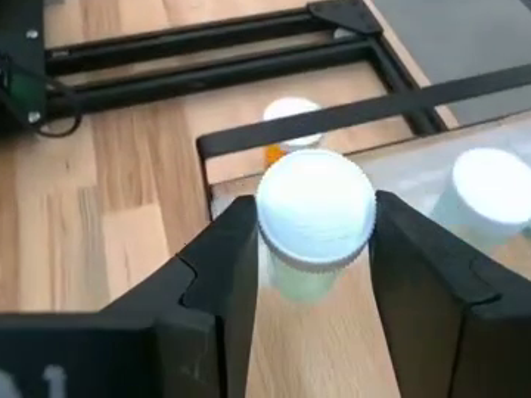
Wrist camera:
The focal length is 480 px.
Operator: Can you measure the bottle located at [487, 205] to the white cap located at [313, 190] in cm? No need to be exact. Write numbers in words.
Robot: six centimetres
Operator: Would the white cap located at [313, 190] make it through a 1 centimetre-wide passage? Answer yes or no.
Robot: no
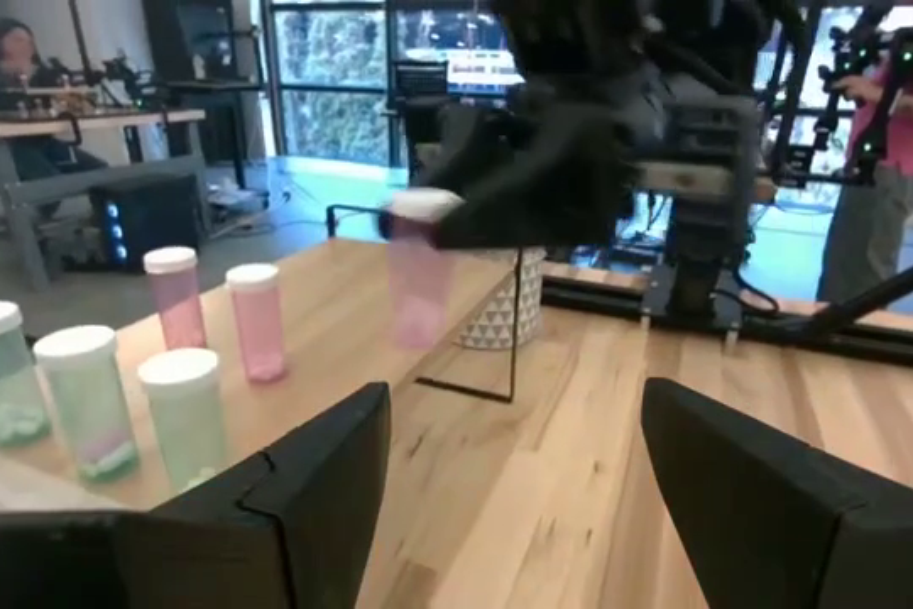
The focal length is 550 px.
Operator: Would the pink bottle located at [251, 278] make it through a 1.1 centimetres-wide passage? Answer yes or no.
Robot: no
